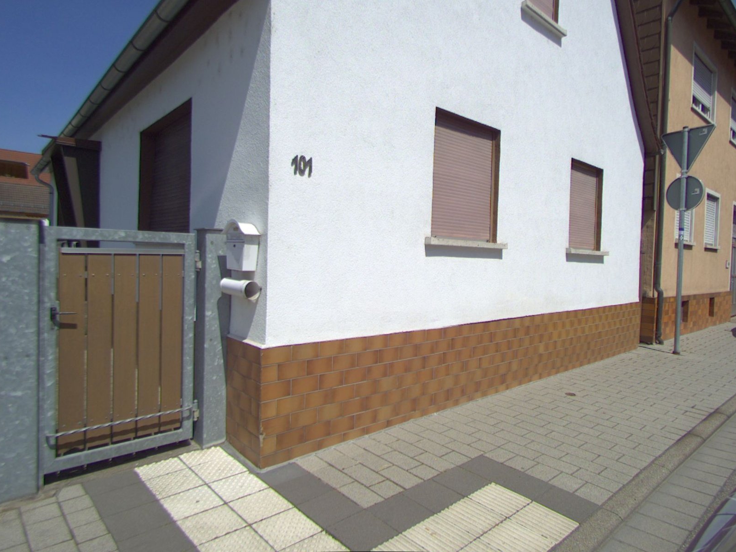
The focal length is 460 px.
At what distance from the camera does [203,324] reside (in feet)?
11.7

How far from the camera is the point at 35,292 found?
2.80 metres

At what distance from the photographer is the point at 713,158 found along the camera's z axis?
11.1 meters

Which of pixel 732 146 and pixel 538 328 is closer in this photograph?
pixel 538 328

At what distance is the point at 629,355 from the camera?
24.2 feet

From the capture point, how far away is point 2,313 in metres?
2.70

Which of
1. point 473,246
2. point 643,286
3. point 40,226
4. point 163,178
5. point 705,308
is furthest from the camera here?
point 705,308

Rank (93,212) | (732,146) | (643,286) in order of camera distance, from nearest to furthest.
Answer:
(93,212) → (643,286) → (732,146)

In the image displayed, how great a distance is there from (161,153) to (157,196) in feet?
1.65

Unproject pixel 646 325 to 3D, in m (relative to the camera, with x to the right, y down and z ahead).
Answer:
(5.36, 0.92, 8.72)

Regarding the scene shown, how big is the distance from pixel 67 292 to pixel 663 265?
9.49m

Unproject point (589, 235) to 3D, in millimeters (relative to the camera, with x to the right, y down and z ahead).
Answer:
(3323, -580, 6776)

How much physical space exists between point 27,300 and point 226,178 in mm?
1585

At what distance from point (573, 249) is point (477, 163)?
217 centimetres

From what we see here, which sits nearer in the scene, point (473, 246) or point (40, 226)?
point (40, 226)

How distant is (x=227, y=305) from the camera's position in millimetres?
3586

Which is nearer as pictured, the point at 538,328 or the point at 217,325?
the point at 217,325

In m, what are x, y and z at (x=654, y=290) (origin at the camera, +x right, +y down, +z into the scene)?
(5.53, 0.28, 8.71)

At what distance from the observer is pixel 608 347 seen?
7.11 m

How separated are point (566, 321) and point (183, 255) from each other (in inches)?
195

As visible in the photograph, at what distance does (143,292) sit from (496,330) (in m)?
3.53

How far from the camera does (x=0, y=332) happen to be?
8.90 feet

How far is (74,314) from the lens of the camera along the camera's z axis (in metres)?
3.01
